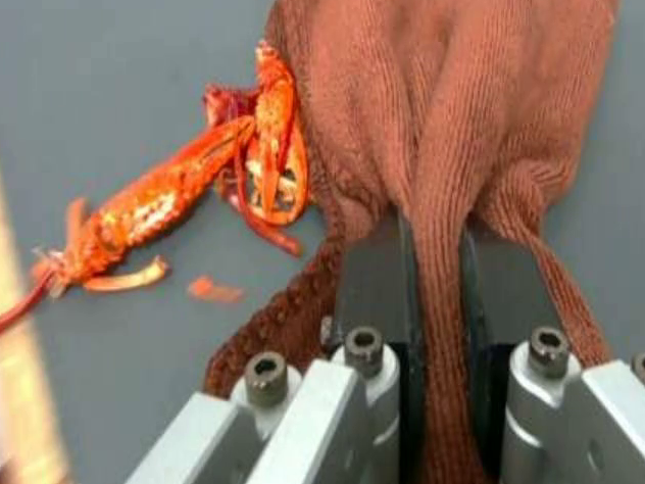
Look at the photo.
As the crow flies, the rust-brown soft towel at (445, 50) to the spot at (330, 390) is 9 cm.
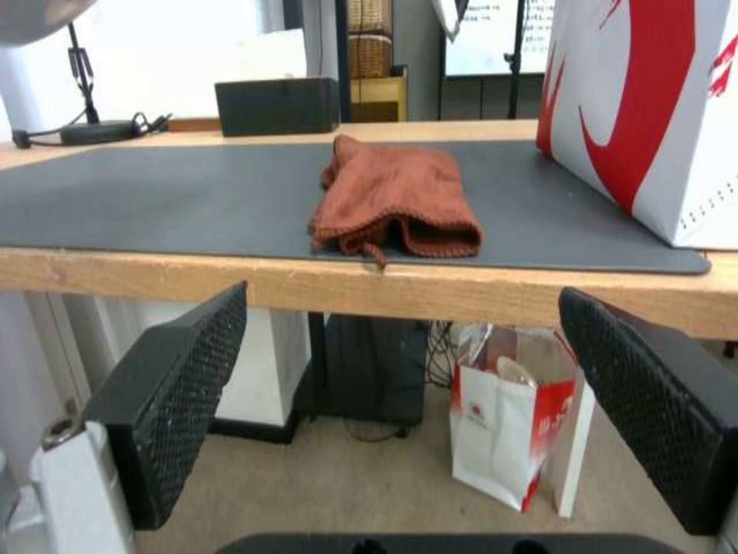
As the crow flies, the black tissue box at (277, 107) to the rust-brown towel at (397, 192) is 56 cm.
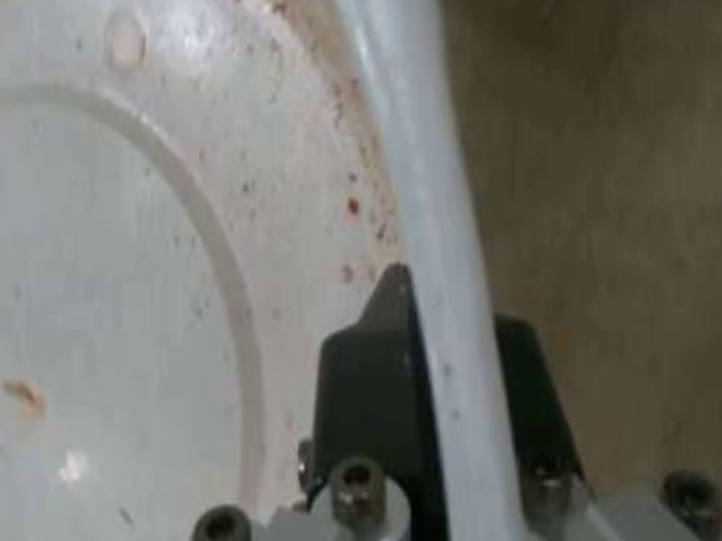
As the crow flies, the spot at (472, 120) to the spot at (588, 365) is 24 cm.
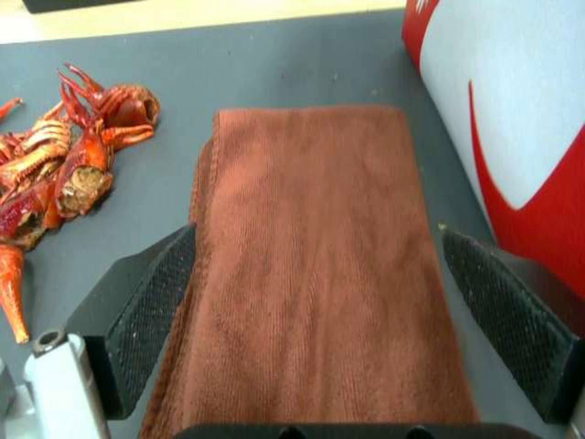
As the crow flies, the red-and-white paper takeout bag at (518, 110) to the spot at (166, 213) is 19 cm.
